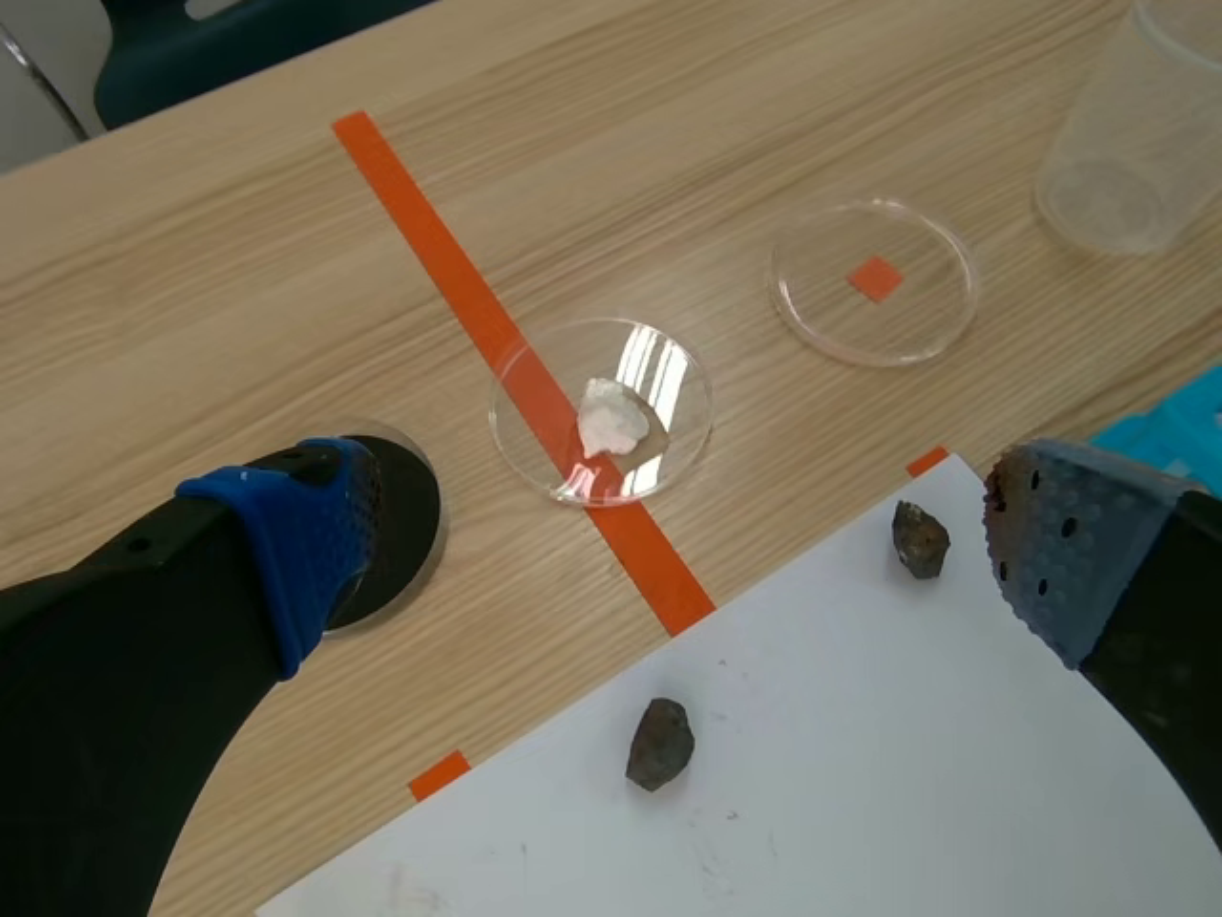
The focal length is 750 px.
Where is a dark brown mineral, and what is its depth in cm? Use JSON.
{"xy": [663, 744], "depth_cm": 23.2}
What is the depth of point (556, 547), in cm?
28.4
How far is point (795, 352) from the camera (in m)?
0.321
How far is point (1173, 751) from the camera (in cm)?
8.0
